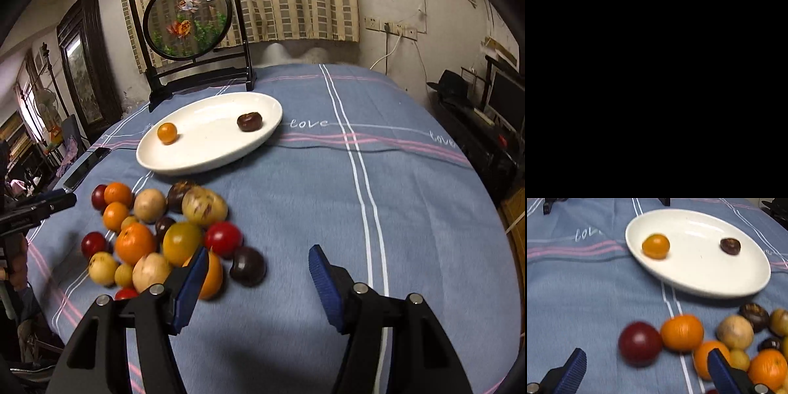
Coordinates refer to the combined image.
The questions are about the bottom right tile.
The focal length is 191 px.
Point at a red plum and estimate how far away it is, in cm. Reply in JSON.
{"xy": [640, 343], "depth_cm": 16.3}
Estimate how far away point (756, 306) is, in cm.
22.3
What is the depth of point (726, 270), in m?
0.297
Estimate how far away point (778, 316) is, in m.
0.202
